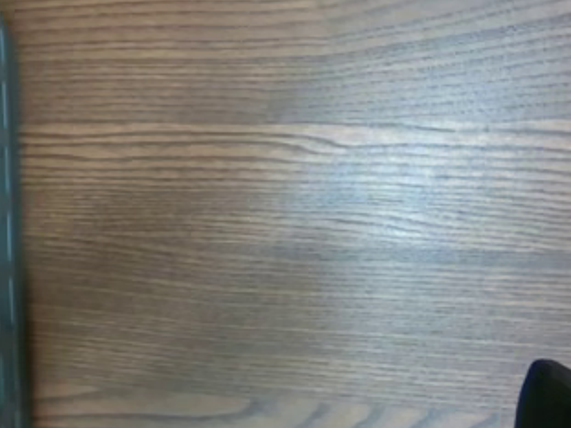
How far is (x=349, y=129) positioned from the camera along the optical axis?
356 millimetres

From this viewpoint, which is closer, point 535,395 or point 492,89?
point 535,395

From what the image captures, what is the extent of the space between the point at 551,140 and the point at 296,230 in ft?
0.49

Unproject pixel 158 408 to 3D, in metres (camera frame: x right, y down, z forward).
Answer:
(-0.078, 0.118, 0.361)

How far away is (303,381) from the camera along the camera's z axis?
36.1 centimetres

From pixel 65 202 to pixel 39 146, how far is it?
0.04 m

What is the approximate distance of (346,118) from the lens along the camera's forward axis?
356mm

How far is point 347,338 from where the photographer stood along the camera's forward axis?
36.0cm

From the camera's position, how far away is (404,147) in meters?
0.36

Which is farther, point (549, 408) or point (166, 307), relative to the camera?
point (166, 307)

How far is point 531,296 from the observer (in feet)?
1.18

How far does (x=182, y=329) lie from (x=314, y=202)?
0.11m

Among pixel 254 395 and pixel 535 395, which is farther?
pixel 254 395

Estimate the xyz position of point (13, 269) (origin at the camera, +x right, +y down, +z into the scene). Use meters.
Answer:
(-0.160, 0.033, 0.334)

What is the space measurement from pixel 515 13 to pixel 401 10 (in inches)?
2.47

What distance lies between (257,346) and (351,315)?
0.06 metres

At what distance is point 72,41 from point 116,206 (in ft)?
0.35

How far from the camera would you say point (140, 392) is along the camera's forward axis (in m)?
0.36

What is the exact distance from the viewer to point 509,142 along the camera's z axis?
357 mm

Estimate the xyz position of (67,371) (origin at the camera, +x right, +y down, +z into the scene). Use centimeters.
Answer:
(-13.6, 9.9, 36.0)

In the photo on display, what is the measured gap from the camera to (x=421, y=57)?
1.167ft
